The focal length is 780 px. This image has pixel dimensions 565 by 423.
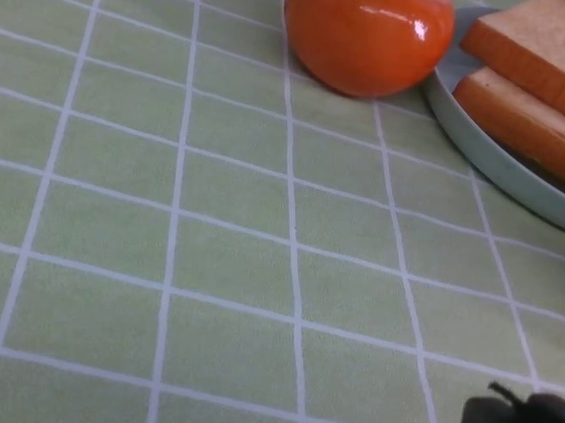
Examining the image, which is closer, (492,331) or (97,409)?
(97,409)

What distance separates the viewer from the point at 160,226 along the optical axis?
0.271m

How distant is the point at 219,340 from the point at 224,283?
2.5 centimetres

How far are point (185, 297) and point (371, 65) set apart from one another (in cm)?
15.9

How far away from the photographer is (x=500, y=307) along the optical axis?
318 mm

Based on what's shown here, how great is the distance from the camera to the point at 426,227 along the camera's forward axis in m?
0.337

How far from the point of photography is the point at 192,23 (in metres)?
0.377

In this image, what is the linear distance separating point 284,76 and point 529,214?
0.132 m

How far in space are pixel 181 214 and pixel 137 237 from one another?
0.023 metres

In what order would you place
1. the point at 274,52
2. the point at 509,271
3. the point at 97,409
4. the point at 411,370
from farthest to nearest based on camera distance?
1. the point at 274,52
2. the point at 509,271
3. the point at 411,370
4. the point at 97,409

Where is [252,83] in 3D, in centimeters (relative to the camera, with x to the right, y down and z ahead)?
(-1.4, -5.9, 36.1)

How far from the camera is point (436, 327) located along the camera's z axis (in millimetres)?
293

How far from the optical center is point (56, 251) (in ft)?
0.796

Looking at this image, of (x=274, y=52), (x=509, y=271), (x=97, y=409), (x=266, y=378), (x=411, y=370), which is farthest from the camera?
(x=274, y=52)

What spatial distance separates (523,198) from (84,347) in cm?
23.0

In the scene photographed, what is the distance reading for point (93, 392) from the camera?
0.693ft

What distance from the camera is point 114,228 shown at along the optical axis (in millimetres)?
260

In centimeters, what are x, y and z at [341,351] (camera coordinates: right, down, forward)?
(2.0, 4.7, 26.4)

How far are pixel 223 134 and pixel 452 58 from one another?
0.165 m

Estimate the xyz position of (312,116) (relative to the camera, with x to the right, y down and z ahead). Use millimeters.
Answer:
(13, -43, 361)

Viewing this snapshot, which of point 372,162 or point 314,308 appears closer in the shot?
point 314,308

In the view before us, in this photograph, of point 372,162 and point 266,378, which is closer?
point 266,378

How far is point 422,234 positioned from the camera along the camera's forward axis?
331 mm
